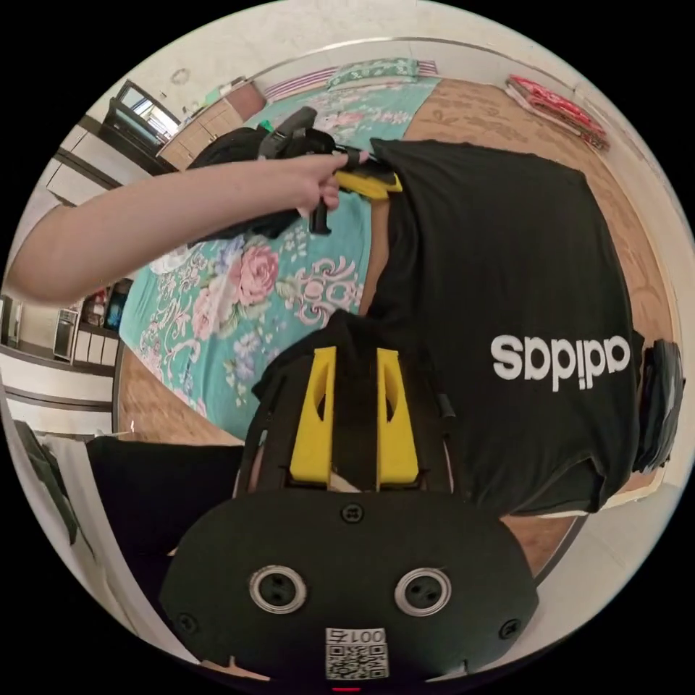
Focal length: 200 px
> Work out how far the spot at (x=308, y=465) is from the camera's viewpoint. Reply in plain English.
The estimated depth of the spot at (x=308, y=465) from the camera is 62 mm.
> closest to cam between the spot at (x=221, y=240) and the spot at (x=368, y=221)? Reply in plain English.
When the spot at (x=221, y=240) and the spot at (x=368, y=221) are compared by distance to the camera, the closer is the spot at (x=368, y=221).
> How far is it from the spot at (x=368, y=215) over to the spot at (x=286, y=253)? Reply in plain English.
The spot at (x=368, y=215) and the spot at (x=286, y=253) sit about 172 mm from each other.
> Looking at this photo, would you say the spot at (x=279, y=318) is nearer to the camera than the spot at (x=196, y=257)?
Yes.
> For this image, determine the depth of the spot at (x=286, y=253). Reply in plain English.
The spot at (x=286, y=253) has a depth from the camera of 357 mm.
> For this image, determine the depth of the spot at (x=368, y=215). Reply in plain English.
Measured from the camera, the spot at (x=368, y=215) is 321 mm away.
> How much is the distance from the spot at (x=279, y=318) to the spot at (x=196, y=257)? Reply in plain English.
Measured in 3D, the distance from the spot at (x=279, y=318) to the spot at (x=196, y=257) is 418 mm.
